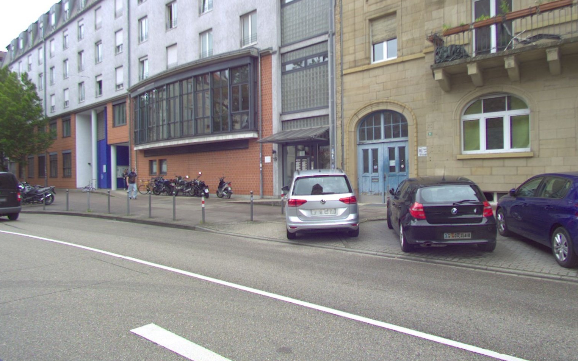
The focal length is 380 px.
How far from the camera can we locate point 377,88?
584 inches

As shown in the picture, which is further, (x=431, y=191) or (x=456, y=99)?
(x=456, y=99)

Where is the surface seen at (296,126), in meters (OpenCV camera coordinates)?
(0.38, -2.52, 18.07)

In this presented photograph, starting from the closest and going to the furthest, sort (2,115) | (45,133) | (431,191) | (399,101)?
1. (431,191)
2. (399,101)
3. (2,115)
4. (45,133)

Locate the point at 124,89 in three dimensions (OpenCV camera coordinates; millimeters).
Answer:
(-12529, -6734, 28502)

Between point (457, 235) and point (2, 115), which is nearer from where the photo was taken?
point (457, 235)

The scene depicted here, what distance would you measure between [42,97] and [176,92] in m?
25.1

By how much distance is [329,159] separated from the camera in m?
18.9

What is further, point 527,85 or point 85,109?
point 85,109

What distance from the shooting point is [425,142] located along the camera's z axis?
1366 centimetres

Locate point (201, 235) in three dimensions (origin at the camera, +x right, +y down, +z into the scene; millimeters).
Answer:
(-2440, 1477, 10515)

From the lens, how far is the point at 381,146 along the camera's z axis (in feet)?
49.6

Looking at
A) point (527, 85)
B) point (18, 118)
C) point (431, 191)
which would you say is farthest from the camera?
point (18, 118)

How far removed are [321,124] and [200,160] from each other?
8657mm

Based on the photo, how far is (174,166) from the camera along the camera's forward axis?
24.1 m

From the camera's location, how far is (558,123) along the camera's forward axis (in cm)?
1081

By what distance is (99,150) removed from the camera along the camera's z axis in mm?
33034

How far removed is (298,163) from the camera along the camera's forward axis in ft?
58.3

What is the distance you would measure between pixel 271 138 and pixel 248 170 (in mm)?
2853

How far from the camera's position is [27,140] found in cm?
3278

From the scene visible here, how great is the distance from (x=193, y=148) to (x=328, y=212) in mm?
16159

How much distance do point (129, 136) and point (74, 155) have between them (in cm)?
1072

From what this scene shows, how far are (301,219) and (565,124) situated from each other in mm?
8187
